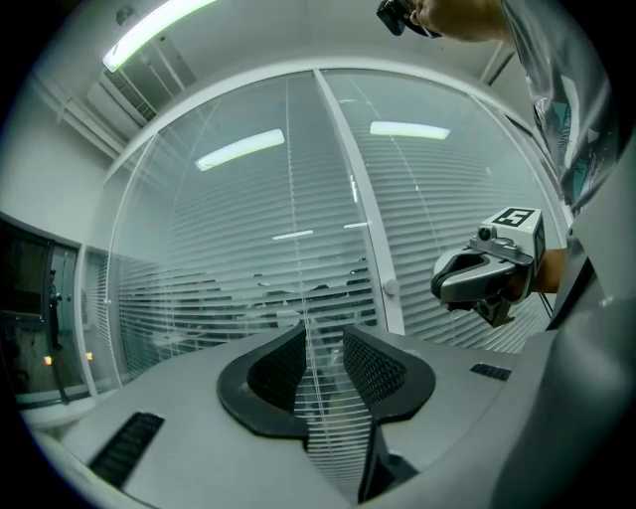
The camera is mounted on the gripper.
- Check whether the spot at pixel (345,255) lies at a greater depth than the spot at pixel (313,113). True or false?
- False.
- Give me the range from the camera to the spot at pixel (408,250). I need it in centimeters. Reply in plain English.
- Its depth is about 29.9cm.
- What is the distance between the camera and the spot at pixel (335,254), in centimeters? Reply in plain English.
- Roughly 31.1cm from the viewpoint.
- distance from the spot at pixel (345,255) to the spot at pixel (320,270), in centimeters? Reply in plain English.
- roughly 6.0cm
